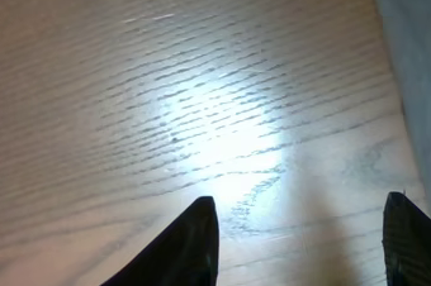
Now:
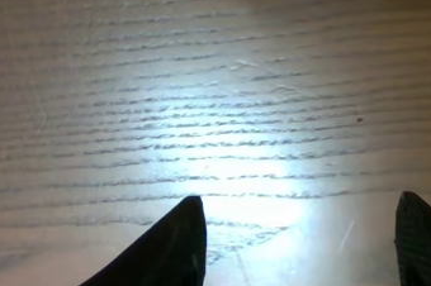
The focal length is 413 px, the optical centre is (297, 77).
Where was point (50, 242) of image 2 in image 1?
[8, 255]
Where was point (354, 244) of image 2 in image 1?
hidden
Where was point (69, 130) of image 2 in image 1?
out of view
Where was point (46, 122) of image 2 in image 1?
out of view
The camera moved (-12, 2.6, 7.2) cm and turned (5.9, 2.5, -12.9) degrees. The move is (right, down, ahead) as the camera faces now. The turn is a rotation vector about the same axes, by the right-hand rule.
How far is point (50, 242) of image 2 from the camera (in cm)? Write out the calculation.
In image 1: (8, 255)
Lens distortion: too large to triangulate
Estimated depth: about 17.9 cm
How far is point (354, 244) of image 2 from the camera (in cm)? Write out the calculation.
In image 1: hidden, so can't triangulate
Estimated depth: about 18.9 cm
